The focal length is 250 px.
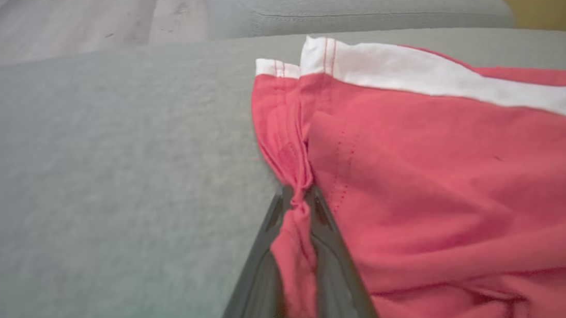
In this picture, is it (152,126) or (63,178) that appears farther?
(152,126)

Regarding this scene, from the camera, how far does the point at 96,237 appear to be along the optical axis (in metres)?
0.098

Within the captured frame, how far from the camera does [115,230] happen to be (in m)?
0.100

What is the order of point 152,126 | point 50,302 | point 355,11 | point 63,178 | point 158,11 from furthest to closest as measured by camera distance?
point 158,11, point 355,11, point 152,126, point 63,178, point 50,302

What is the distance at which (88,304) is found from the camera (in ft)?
0.272

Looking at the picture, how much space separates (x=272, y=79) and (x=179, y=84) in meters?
0.060

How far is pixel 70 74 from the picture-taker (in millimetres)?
175

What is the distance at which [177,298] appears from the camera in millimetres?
84

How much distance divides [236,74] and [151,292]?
0.446 ft

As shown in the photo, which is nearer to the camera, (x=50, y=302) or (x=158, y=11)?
(x=50, y=302)

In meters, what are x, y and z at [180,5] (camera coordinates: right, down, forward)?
(-0.463, -0.694, 1.194)

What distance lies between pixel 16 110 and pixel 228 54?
132mm

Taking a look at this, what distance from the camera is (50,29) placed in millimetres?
1020

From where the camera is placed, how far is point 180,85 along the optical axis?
16.5 centimetres

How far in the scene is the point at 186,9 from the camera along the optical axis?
3.839 feet

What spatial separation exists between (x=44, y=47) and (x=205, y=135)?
3.957ft

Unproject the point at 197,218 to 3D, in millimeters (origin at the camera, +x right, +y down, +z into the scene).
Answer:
(-35, 24, 104)

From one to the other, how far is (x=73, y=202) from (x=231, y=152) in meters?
0.069

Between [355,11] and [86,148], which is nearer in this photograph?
[86,148]

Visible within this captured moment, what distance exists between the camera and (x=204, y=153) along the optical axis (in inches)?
4.98

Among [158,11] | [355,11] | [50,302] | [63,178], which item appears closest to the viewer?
[50,302]

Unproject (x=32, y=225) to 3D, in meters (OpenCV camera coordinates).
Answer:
(-0.100, 0.027, 0.101)

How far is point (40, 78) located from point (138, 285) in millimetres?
171
